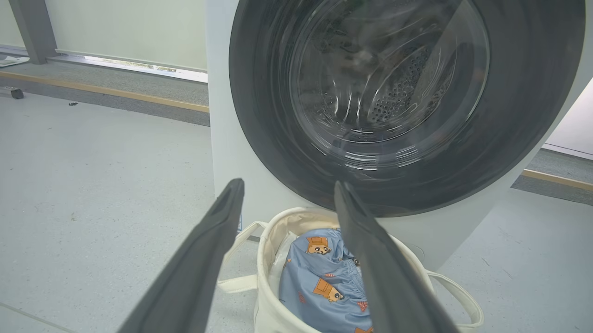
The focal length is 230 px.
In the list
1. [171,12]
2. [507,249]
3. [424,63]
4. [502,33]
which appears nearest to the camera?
[502,33]

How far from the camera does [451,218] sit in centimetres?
48.7

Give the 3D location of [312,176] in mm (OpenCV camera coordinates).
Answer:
(35, 33, 455)

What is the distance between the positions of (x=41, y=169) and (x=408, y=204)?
1192mm

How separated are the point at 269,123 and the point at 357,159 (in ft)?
0.612

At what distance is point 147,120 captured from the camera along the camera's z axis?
1.226 meters

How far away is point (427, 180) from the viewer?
40.8 centimetres

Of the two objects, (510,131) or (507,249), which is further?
(507,249)

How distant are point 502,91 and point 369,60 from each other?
20.0 cm

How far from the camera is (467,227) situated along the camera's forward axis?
493 mm

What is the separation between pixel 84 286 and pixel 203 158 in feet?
1.916

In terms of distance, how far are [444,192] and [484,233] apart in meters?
0.629

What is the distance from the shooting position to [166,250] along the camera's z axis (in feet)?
1.979

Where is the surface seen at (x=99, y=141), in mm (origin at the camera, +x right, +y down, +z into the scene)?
(-864, -84, 993)

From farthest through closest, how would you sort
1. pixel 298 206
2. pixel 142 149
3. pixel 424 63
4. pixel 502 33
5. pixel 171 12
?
pixel 171 12 > pixel 142 149 > pixel 298 206 > pixel 424 63 > pixel 502 33

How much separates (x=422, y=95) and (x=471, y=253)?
0.641 m

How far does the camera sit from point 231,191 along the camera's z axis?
0.313ft

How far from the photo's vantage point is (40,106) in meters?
1.199

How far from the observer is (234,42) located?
35.6 centimetres

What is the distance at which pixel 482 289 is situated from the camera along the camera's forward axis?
0.621 metres

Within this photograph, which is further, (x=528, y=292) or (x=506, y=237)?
(x=506, y=237)

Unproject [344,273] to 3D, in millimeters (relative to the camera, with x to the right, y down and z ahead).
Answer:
(88, 198, 399)

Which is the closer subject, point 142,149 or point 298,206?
point 298,206
